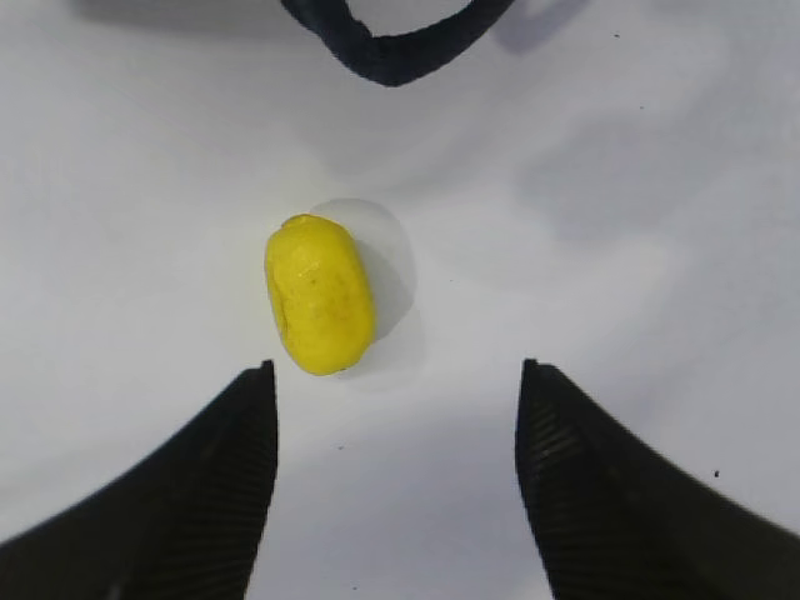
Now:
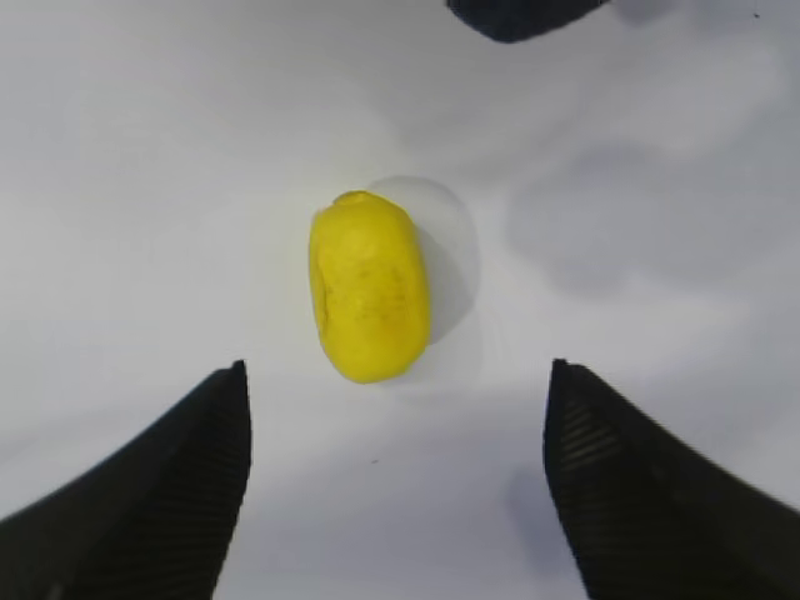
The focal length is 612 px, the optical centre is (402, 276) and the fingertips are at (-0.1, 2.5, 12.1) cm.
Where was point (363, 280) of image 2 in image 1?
[313, 286]
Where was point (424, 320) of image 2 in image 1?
[368, 315]
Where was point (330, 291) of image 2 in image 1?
[286, 299]
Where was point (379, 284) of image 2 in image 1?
[326, 288]
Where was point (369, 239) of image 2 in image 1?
[314, 252]
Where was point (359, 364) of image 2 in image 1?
[316, 359]
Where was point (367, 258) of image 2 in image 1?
[314, 268]
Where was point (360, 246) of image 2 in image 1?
[308, 259]
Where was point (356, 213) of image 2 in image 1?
[302, 232]
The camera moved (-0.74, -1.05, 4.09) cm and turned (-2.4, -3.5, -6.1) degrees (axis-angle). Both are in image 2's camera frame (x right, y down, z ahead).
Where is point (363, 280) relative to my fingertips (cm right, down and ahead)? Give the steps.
Match in image 1: (313, 286)
Lens distortion: small
Corrected for the turn = (313, 286) rotated by (2.4, 3.5, 6.1) degrees = (352, 253)
Parallax in y = 253 - 280 = -27 px
Pixels from centre = 253 - 276 = -23 px
Depth = (focal length * move down - pixels from centre * move ahead) / parallax = (612 * (-1.05) - (-23) * 4.09) / (-27) = (-642.6 - (-94.07)) / (-27) = -548.53 / (-27) = 20.3 cm
Right of the camera = (x - centre x) * depth / focal length = (363 - 402) * 20.3 / 612 = -1.3 cm
Down from the camera = (y - centre y) * depth / focal length = (280 - 276) * 20.3 / 612 = 0.1 cm
Offset = (right, down, depth) - fingertips = (-1.3, 0.1, 20.3) - (-0.1, 2.5, 12.1) = (-1.2, -2.4, 8.2) cm
Would the fingertips close on that exact spot? no
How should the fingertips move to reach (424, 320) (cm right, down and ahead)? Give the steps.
Match in image 1: (368, 315)
Lens distortion: small
Corrected for the turn = (368, 315) rotated by (2.4, 3.5, 6.1) degrees = (403, 287)
Parallax in y = 287 - 320 = -33 px
Pixels from centre = 287 - 276 = 11 px
Depth = (focal length * move down - pixels from centre * move ahead) / parallax = (612 * (-1.05) - 11 * 4.09) / (-33) = (-642.6 - 44.99) / (-33) = -687.59 / (-33) = 20.8 cm
Right of the camera = (x - centre x) * depth / focal length = (424 - 402) * 20.8 / 612 = 0.7 cm
Down from the camera = (y - centre y) * depth / focal length = (320 - 276) * 20.8 / 612 = 1.5 cm
Offset = (right, down, depth) - fingertips = (0.7, 1.5, 20.8) - (-0.1, 2.5, 12.1) = (0.8, -1.0, 8.7) cm
Would the fingertips close on that exact spot? no
